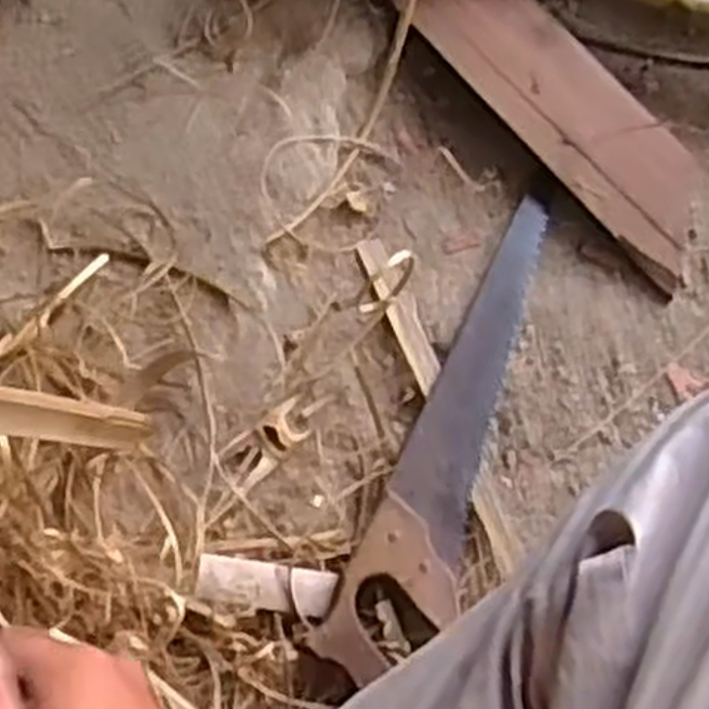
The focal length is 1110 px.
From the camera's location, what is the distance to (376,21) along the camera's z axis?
0.842 meters

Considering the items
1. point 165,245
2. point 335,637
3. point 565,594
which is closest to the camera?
point 565,594

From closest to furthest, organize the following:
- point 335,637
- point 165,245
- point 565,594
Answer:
point 565,594 < point 335,637 < point 165,245

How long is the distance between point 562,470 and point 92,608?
0.326m

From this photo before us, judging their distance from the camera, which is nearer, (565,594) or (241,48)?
(565,594)

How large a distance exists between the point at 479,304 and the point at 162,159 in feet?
0.847

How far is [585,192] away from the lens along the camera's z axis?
812 millimetres

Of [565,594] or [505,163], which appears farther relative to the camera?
[505,163]

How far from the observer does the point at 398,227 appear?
0.831 meters

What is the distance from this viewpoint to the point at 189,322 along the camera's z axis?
30.31 inches

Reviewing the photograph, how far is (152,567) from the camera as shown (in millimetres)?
728

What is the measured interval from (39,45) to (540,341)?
45.0cm

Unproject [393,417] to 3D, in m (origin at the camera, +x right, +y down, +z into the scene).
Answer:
(0.027, 0.043, 0.788)

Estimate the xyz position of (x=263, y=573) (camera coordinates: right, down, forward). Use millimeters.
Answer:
(-59, 140, 727)

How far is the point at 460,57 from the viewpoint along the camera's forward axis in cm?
84.3

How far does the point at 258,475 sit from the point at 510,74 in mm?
352

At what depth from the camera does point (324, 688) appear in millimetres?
732

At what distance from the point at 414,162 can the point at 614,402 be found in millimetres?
232

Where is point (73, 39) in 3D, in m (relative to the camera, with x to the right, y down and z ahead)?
(-0.222, -0.249, 0.846)

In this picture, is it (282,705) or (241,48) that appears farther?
(241,48)

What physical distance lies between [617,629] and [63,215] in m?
0.496

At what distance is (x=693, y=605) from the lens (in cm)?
49.5

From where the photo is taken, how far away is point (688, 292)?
81.2 centimetres
